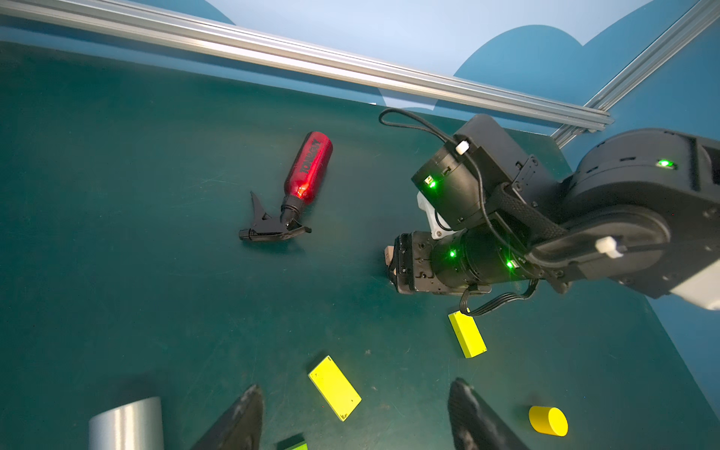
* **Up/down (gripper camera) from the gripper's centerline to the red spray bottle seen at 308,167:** Up.
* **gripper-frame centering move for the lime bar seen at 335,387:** Left: 0.020 metres, then down: 0.174 metres.
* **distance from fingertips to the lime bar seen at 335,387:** 0.216 metres.
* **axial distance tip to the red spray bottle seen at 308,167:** 0.307 metres.
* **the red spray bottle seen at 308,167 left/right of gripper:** Left.
